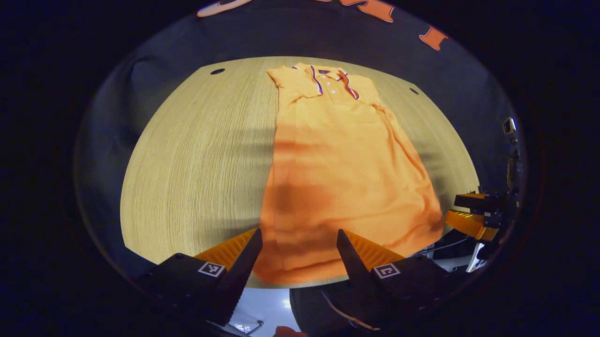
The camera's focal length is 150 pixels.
Is the camera more than 15 centimetres away from the surface at (362, 96)? Answer yes or no. Yes
Is the camera more than 10 centimetres away from the wooden table located at (201, 154)? Answer yes or no. Yes
Is the camera more than 15 centimetres away from the surface at (351, 262)? Answer yes or no. No
Is the camera more than 40 centimetres away from the orange polo shirt located at (337, 154)? Answer yes or no. No
Is the camera more than 50 centimetres away from the surface at (398, 153)? Answer yes or no. No
Is the camera more than 7 centimetres away from the surface at (357, 237)? Answer yes or no. Yes
How much farther off is the surface at (349, 164) than the surface at (231, 230)? Roughly 5.1 centimetres
So how far is the surface at (362, 96) from the wooden table located at (201, 154)? Roughly 39.4 centimetres
